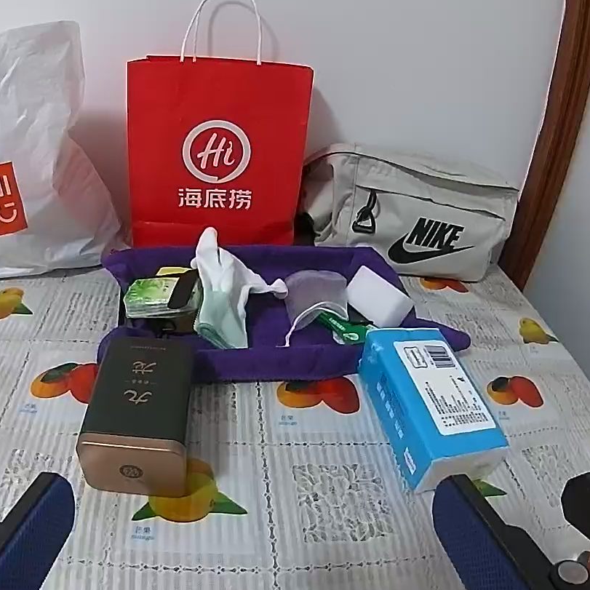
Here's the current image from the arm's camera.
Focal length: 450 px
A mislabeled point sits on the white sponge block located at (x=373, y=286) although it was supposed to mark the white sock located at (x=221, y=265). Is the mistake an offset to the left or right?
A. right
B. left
A. right
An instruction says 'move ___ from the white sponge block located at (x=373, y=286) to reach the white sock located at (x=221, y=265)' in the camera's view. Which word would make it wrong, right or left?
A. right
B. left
A. right
